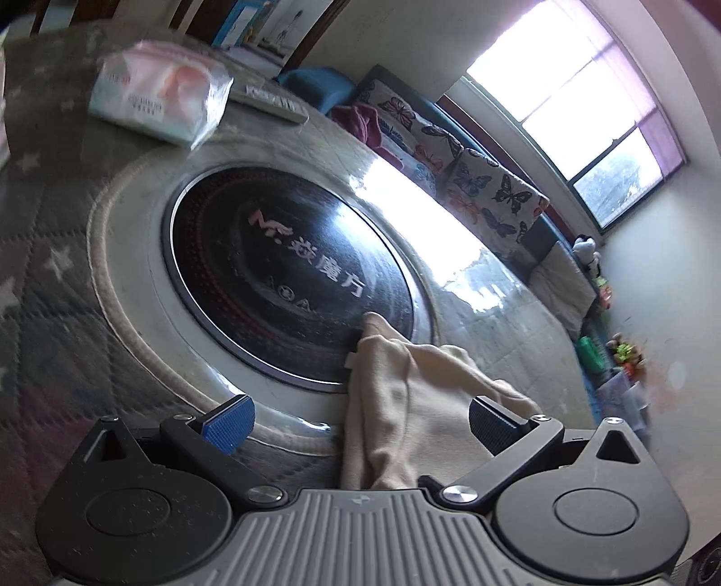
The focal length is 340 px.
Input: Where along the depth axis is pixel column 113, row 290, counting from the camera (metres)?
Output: About 0.147 m
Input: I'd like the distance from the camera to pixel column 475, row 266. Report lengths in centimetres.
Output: About 49.9 cm
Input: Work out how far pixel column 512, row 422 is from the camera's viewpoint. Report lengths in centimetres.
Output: About 10.1 cm
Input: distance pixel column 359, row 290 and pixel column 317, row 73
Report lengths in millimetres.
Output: About 1314 mm
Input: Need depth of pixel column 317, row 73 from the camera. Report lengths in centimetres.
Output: About 112.2 cm
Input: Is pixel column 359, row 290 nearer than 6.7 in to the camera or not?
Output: No
